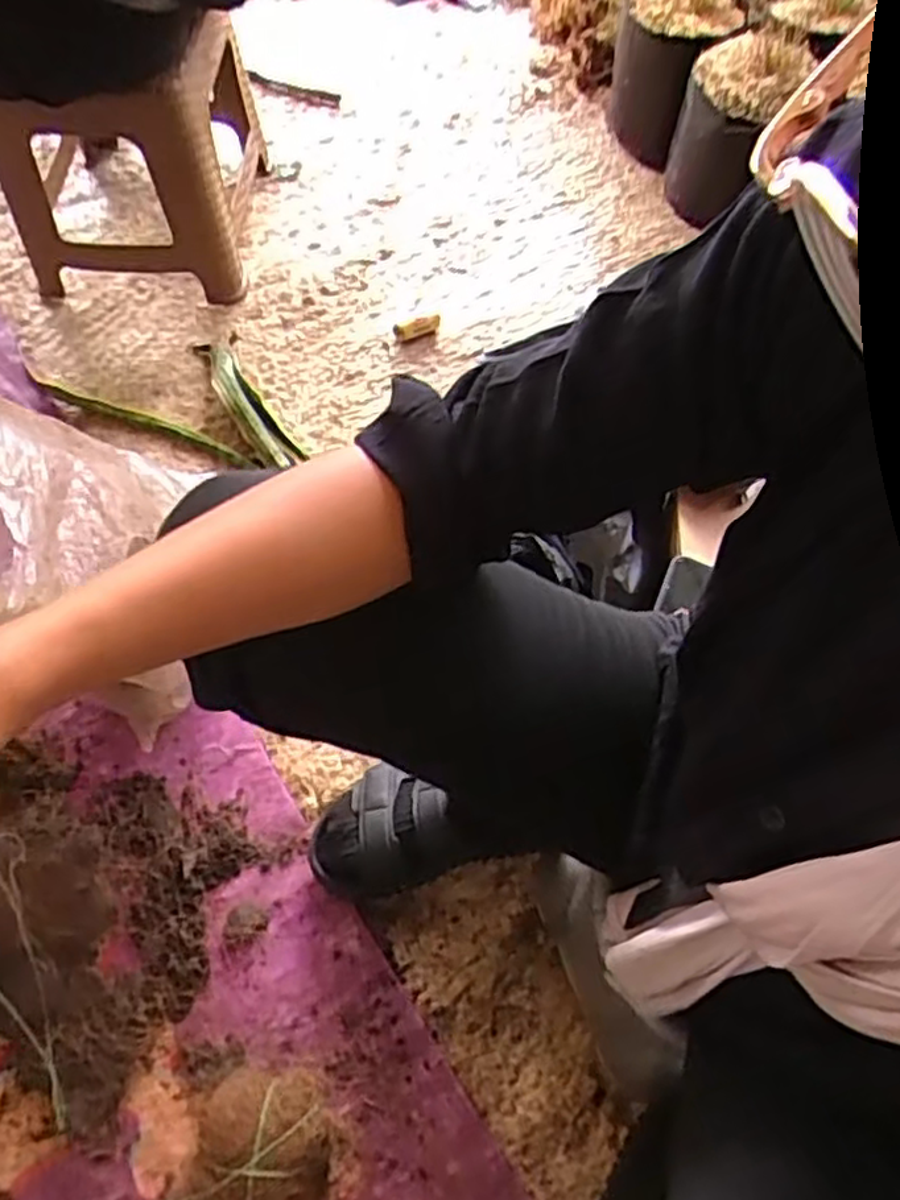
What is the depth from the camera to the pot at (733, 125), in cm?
100.3
